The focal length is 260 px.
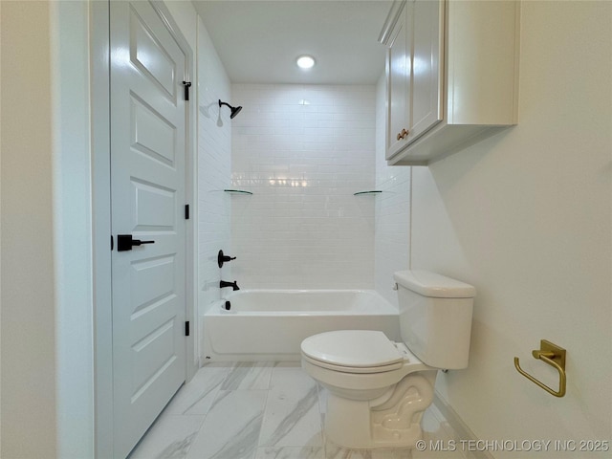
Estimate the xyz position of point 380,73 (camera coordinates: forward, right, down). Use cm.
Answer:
(245, 70, -148)

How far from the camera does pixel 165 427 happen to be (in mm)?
1308

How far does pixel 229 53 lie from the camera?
2188 mm

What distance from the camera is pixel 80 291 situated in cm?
84

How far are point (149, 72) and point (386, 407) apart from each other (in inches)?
77.6

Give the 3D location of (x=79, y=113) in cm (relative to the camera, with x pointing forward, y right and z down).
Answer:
(84, -73, -37)

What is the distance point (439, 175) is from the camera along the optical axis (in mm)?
1457

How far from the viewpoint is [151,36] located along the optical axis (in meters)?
1.26

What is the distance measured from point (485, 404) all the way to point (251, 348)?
144 centimetres

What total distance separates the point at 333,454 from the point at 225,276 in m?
1.65

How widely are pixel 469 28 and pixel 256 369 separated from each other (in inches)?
86.1

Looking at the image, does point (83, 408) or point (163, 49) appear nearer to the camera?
point (83, 408)

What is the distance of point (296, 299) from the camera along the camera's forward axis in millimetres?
2609

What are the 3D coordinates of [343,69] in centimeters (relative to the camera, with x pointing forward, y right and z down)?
(239, 35, -147)

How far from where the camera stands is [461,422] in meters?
1.27

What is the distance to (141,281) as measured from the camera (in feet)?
3.89

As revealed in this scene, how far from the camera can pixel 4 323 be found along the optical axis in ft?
2.48

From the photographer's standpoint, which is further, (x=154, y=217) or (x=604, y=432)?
(x=154, y=217)

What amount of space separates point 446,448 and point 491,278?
2.77 feet

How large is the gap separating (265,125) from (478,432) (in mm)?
2744

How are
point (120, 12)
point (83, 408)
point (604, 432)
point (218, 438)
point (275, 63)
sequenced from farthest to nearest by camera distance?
1. point (275, 63)
2. point (218, 438)
3. point (120, 12)
4. point (83, 408)
5. point (604, 432)

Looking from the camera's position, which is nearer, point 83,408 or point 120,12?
point 83,408

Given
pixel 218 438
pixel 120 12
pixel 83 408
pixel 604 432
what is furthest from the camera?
pixel 218 438
